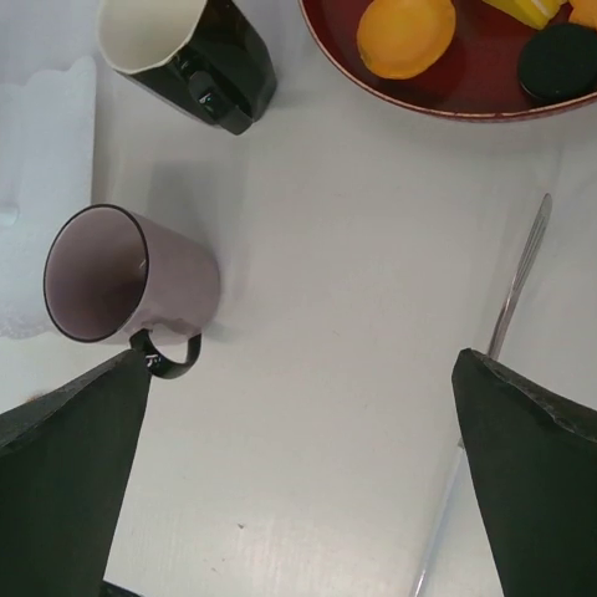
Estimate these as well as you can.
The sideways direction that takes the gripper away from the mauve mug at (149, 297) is right.
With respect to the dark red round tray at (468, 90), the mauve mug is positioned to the left in the frame.
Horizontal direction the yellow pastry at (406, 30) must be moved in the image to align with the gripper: left.
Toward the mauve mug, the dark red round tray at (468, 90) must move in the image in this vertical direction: down.
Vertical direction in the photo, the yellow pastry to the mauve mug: down.
